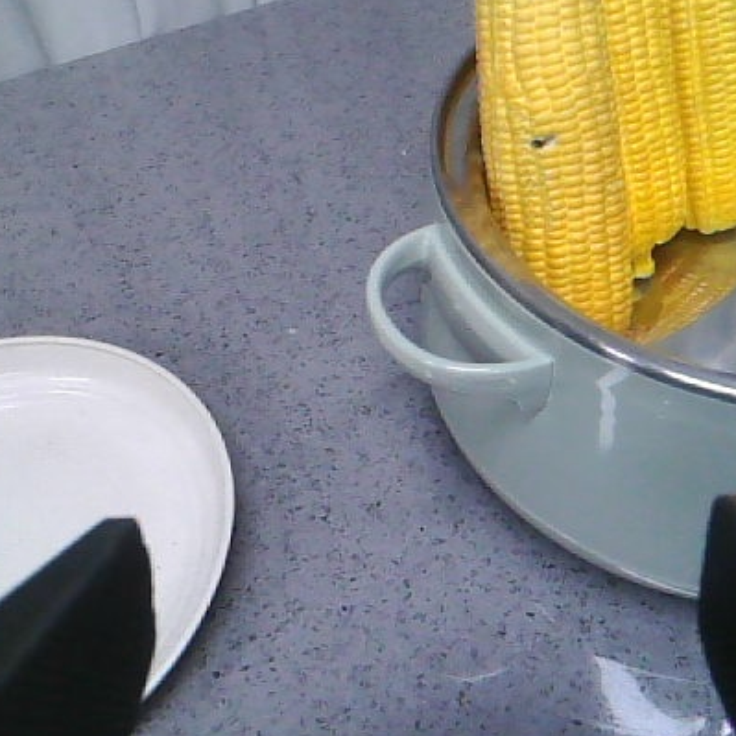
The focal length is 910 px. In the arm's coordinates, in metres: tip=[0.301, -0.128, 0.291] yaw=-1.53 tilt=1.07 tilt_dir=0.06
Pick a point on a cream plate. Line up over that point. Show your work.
Cream plate: at (0, 445)
Where the gripper would land: below the picture
Error right in the picture ≈ -0.182 m
Error up in the picture ≈ 0.163 m
Picture right, in the arm's axes = (cos(yaw), sin(yaw)) = (cos(-1.53), sin(-1.53)) = (0.041, -0.999)
Picture up, in the arm's axes = (-sin(yaw), cos(yaw)) = (0.999, 0.041)
Move = error right × picture right + error up × picture up = -0.182 × (0.041, -0.999) + 0.163 × (0.999, 0.041) = (0.155, 0.189) m
Target = tip + move = (0.301, -0.128) + (0.155, 0.189) = (0.456, 0.061) m
Distance to move = √(0.155² + 0.189²) = 0.244 m
Lined up before the move (within 0.02 m)? 0.244 ≥ 0.02, so no
